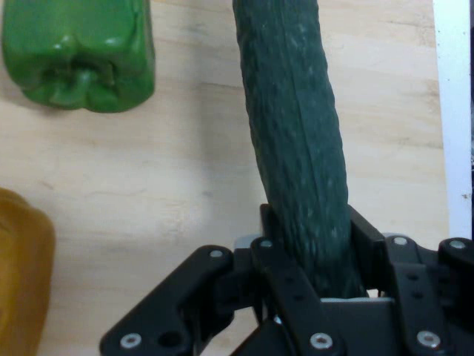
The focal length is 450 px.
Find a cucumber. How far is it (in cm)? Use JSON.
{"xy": [296, 148], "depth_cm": 16.5}
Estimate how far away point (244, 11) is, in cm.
18.0
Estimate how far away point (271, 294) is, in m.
0.12
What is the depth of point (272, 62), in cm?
17.1
